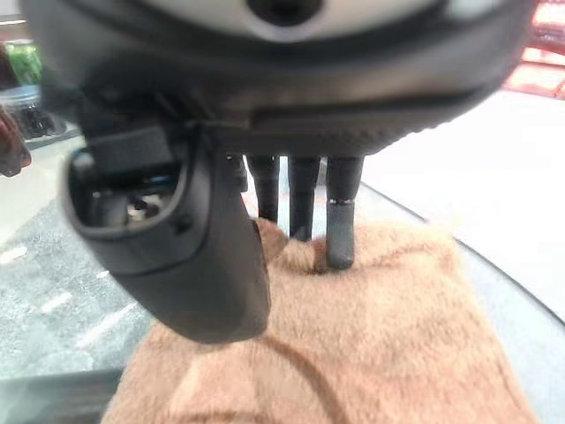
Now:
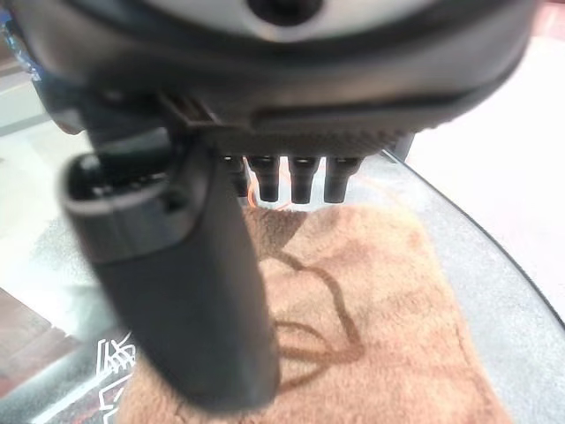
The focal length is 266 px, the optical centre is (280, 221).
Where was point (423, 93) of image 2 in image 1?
on the gripper
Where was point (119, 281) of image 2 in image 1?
on the gripper
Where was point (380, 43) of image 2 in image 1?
on the gripper
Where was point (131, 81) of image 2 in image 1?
on the gripper
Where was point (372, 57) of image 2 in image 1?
on the gripper
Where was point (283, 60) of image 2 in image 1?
on the gripper
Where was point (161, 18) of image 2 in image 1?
on the gripper
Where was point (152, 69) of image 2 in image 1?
on the gripper
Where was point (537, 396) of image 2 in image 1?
out of view
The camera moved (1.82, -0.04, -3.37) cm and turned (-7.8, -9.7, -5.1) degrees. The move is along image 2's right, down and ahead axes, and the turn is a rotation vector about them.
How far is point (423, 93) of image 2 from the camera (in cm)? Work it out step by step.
Match in image 1: it moves with the camera, so can't triangulate
Depth by eye ≈ 5.2 cm
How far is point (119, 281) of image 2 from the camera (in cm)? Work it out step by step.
Match in image 1: it moves with the camera, so can't triangulate
Depth by eye ≈ 5.2 cm
